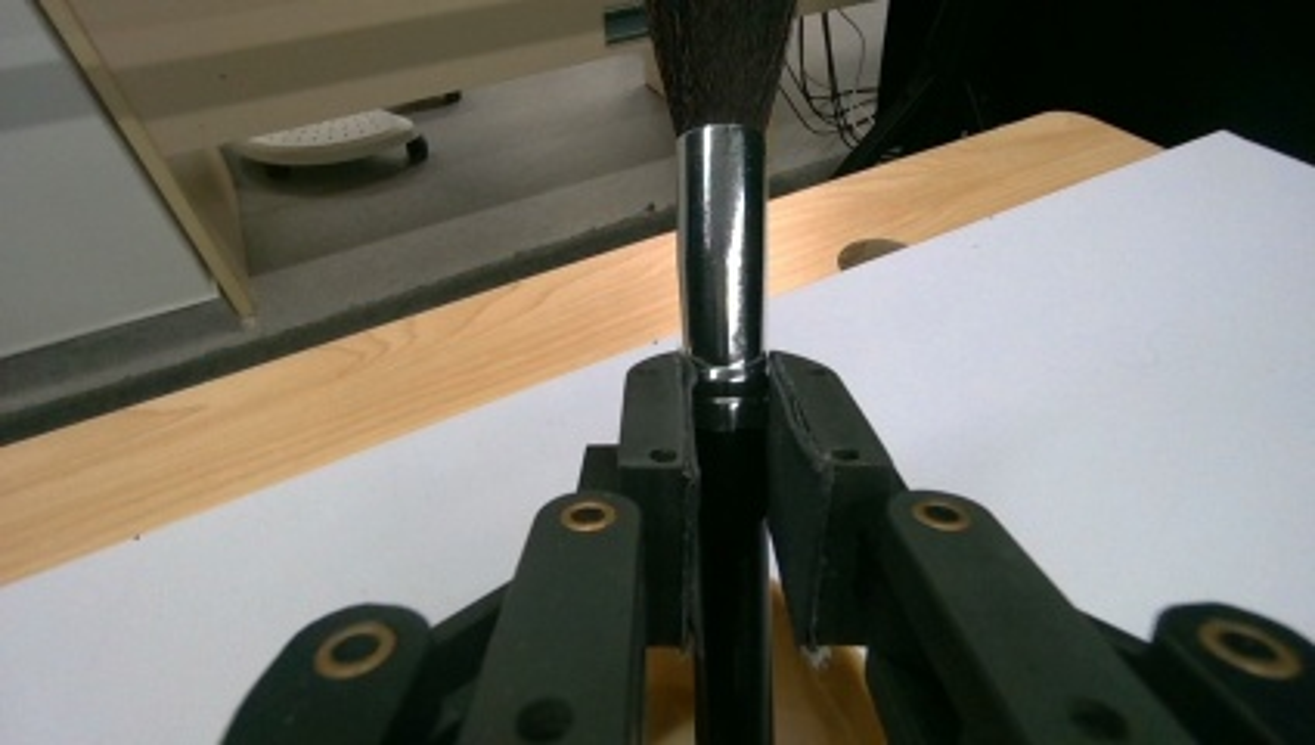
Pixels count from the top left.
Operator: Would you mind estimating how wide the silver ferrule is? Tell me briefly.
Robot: 11 mm, roughly.
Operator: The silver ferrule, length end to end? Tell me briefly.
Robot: About 39 mm.
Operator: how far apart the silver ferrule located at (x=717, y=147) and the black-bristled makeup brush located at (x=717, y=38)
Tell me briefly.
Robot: 14 mm
